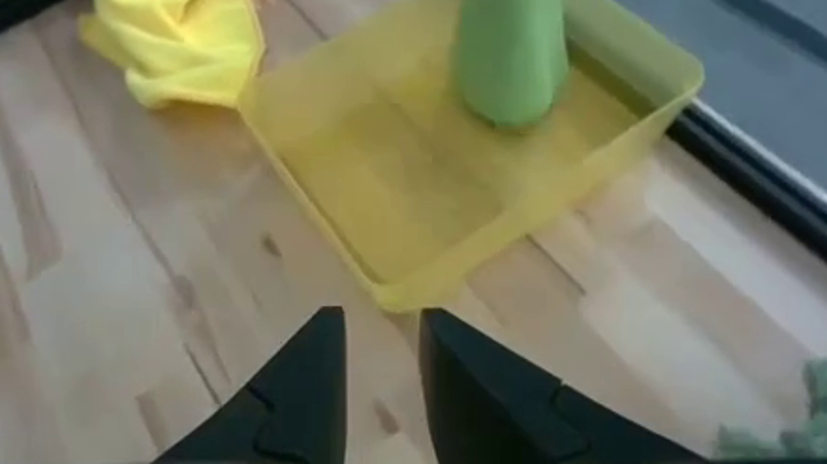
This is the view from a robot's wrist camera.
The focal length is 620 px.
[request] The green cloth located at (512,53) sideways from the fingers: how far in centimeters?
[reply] right: 10 centimeters
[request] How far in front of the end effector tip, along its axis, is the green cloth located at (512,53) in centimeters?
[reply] 32 centimeters
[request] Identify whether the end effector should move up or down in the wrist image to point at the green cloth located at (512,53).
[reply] up
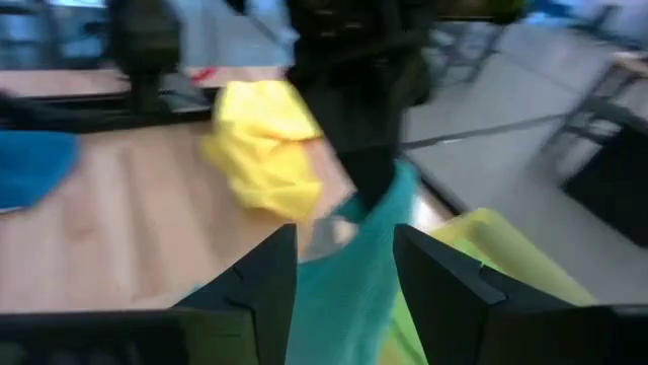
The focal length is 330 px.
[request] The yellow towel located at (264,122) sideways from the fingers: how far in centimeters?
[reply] left: 10 centimeters
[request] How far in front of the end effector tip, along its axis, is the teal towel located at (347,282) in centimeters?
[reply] 3 centimeters
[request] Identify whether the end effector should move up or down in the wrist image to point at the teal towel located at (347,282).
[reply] down
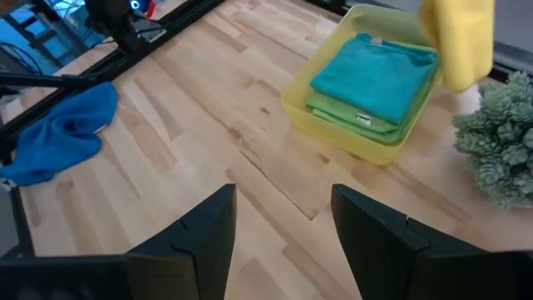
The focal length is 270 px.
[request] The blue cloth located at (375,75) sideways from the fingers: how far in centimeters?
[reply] right: 17 centimeters
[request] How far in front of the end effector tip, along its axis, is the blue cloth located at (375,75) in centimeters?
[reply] 36 centimeters
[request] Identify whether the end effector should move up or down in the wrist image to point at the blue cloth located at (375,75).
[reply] up
